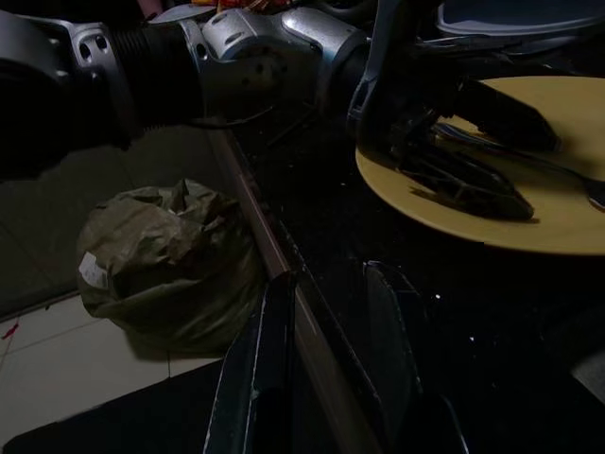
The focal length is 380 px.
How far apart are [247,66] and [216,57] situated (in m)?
0.02

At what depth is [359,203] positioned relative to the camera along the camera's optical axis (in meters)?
0.25

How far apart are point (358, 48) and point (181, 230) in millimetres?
807

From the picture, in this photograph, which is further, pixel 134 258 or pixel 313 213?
pixel 134 258

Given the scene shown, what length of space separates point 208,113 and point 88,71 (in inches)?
2.74

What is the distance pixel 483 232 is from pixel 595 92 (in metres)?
0.19

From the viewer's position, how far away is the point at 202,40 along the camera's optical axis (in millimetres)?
228

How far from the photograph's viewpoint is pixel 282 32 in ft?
0.81

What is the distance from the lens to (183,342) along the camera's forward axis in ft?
3.52

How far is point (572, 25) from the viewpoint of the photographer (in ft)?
1.39

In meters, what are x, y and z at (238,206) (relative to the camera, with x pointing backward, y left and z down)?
(-1.122, 0.185, -0.033)

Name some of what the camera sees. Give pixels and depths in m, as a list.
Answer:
- green bag [165,256]: 0.936 m

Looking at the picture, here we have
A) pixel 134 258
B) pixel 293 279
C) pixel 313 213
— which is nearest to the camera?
pixel 293 279

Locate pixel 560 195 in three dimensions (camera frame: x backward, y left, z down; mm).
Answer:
(-213, -147, -12)

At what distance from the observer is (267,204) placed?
27.0 centimetres

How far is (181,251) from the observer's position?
946 mm

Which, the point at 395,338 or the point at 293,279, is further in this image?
the point at 293,279

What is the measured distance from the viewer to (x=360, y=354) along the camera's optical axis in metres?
0.16
